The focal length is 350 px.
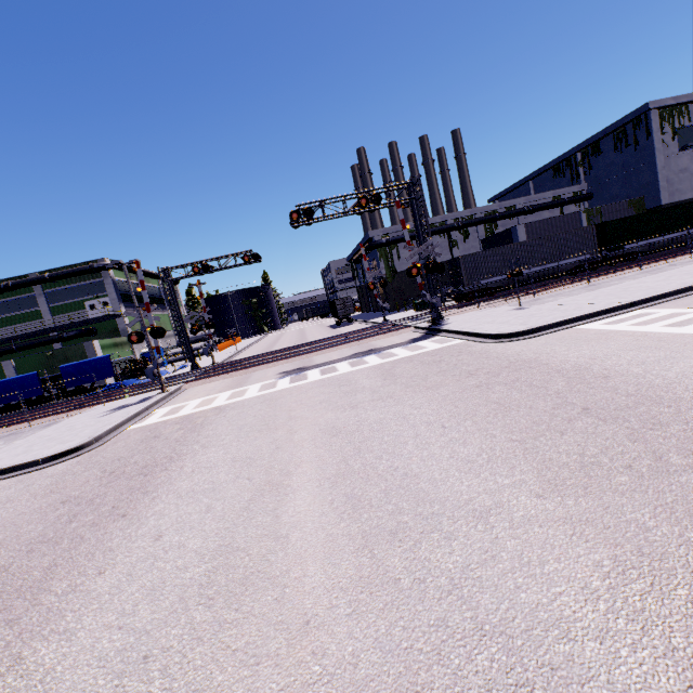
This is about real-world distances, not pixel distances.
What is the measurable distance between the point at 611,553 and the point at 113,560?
624cm

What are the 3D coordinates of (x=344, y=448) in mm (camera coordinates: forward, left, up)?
(6965, 33, -2057)

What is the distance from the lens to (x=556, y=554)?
3.35 meters

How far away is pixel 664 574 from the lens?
2.91 meters

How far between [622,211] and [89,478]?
5331 cm

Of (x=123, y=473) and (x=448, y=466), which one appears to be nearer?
(x=448, y=466)

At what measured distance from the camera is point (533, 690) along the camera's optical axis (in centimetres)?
234

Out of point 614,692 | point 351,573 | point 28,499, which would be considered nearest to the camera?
point 614,692

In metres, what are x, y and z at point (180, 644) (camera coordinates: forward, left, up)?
(3.36, 1.61, -2.89)

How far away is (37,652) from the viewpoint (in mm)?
3688

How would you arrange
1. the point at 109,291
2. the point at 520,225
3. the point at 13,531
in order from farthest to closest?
the point at 109,291 → the point at 520,225 → the point at 13,531

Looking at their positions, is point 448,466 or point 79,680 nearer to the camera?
point 79,680

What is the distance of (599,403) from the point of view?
628 cm

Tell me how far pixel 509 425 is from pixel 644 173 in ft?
166

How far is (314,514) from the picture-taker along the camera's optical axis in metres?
4.96

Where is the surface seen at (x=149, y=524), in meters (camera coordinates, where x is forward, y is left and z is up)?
(5.81, 3.30, -2.99)

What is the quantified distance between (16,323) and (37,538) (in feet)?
166

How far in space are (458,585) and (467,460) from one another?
2345 mm

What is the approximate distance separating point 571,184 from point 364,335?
45.3m

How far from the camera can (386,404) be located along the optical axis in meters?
9.12

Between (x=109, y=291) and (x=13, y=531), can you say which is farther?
(x=109, y=291)

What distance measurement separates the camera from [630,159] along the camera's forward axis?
4088cm

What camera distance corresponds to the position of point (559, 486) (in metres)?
4.31
